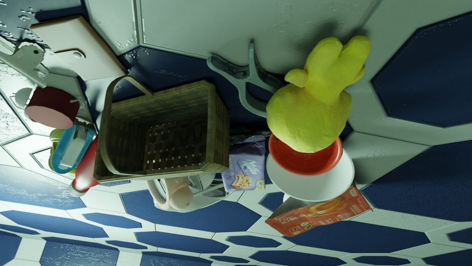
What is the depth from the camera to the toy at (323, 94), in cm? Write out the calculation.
Edges: (364, 36), (292, 148)
True size across the line of sight ≈ 19.0 cm
Apparent size = √((364 − 292)² + (148 − 36)²) = 133 px
Focal length ≈ 340 px
Distance = focal length × true size ÷ apparent size = 340 × 19.0 ÷ 133 = 48.6 cm
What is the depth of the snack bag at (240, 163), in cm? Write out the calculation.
Edges: (251, 136), (251, 190)
True size across the line of sight ≈ 11.2 cm
Apparent size = 190 − 136 = 54 px
Distance = focal length × true size ÷ apparent size = 340 × 11.2 ÷ 54 = 70.5 cm
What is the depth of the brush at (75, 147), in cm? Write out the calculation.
Edges: (84, 122), (55, 172)
True size across the line of sight ≈ 12.0 cm
Apparent size = √((84 − 55)² + (172 − 122)²) = 58 px
Distance = focal length × true size ÷ apparent size = 340 × 12.0 ÷ 58 = 70.3 cm
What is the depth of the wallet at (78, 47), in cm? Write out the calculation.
Edges: (30, 27), (127, 73)
True size across the line of sight ≈ 16.0 cm
Apparent size = √((127 − 30)² + (73 − 27)²) = 107 px
Distance = focal length × true size ÷ apparent size = 340 × 16.0 ÷ 107 = 50.8 cm
